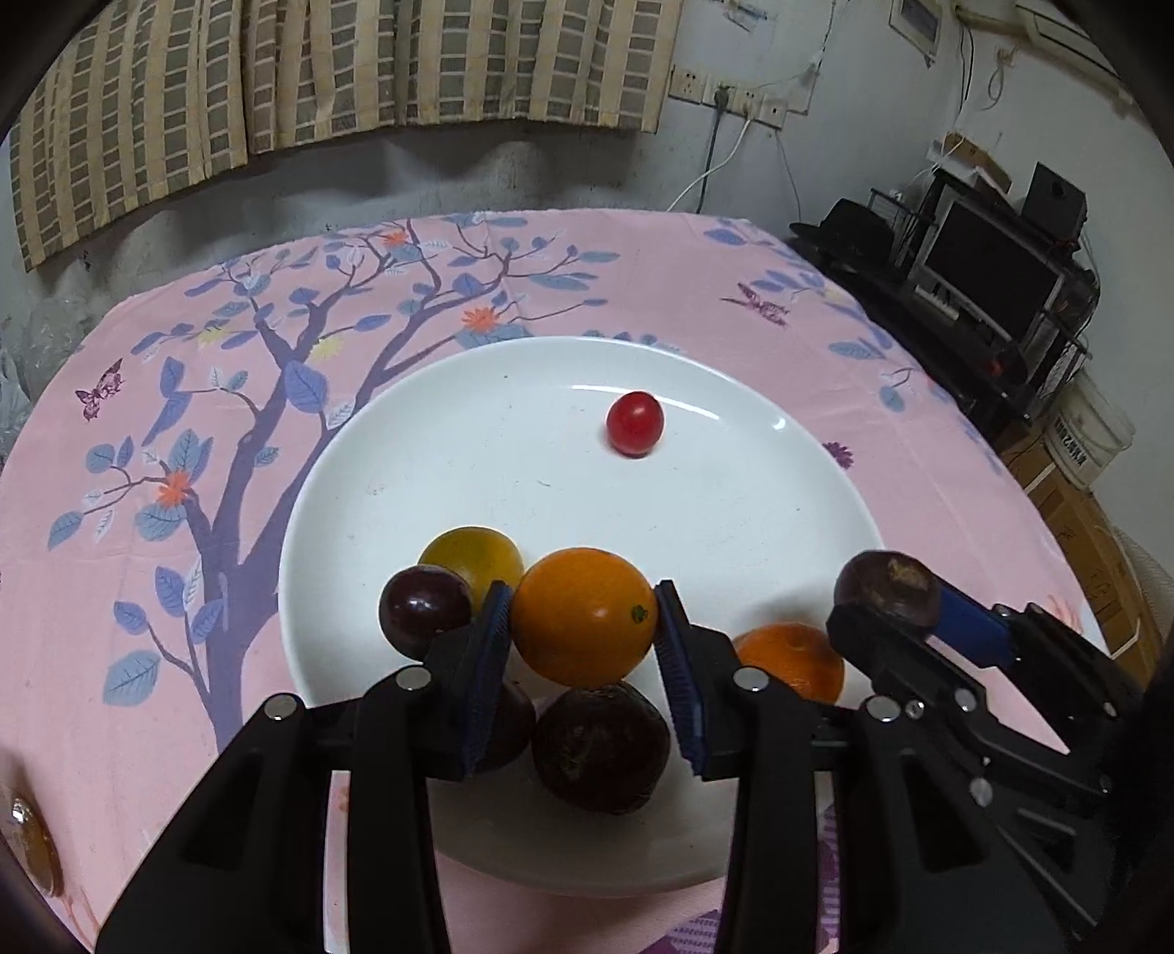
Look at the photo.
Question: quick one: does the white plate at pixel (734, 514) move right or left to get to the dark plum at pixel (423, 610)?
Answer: left

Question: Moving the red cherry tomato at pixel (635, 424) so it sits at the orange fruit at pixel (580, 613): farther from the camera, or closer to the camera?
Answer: closer

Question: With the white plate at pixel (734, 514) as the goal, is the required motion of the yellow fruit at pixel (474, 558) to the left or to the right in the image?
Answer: right

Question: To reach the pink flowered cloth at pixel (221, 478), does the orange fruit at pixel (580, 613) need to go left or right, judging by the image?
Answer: left

